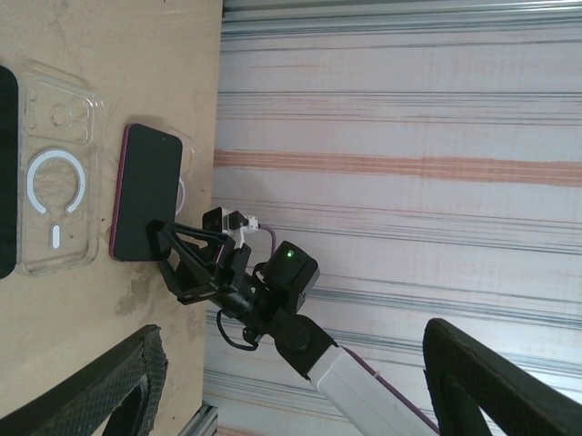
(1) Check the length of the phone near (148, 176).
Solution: About 14.9 centimetres
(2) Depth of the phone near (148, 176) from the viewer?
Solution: About 39.5 centimetres
